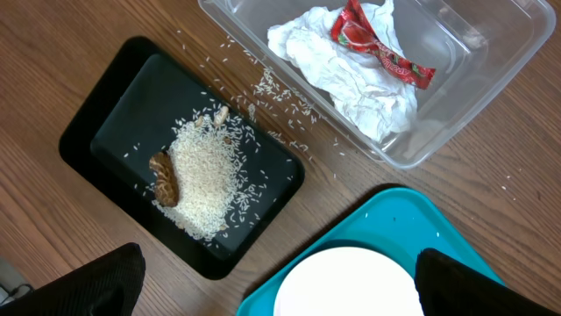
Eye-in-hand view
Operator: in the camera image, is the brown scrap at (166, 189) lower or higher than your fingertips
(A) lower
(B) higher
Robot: (B)
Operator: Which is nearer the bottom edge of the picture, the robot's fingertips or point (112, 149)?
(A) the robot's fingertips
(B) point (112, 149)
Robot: (A)
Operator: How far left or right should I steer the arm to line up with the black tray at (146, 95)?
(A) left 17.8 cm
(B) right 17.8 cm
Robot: (A)
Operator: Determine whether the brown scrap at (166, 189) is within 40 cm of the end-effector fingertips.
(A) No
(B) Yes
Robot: (B)
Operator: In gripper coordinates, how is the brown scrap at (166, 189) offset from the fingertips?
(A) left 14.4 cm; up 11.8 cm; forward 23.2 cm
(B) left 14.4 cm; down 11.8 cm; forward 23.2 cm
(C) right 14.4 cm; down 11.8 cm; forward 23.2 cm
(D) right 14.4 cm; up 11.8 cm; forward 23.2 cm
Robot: (B)
